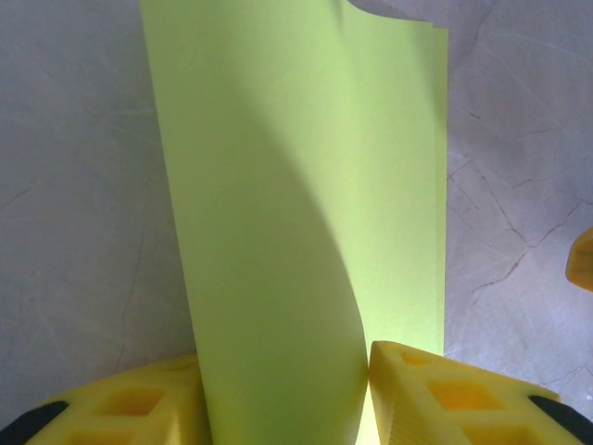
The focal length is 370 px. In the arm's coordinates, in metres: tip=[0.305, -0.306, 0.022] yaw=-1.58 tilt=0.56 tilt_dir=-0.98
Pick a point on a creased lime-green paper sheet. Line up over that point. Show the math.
Creased lime-green paper sheet: at (301, 108)
Spot straight below the gripper: (294, 361)
Offset right in the picture ≈ -0.006 m
Offset up in the picture ≈ 0.059 m
Picture right, in the arm's axes = (cos(yaw), sin(yaw)) = (cos(-1.58), sin(-1.58)) = (-0.009, -1.000)
Picture up, in the arm's axes = (-sin(yaw), cos(yaw)) = (1.000, -0.009)
Move = offset right * picture right + offset up * picture up = -0.006 * (-0.009, -1.000) + 0.059 * (1.000, -0.009) = (0.059, 0.005) m
Target = tip + move = (0.305, -0.306) + (0.059, 0.005) = (0.364, -0.301) m
Length of the move = sqrt(0.059^2 + 0.005^2) = 0.059 m
Lined up before moving (within 0.02 m)? 0.059 >= 0.02, so no
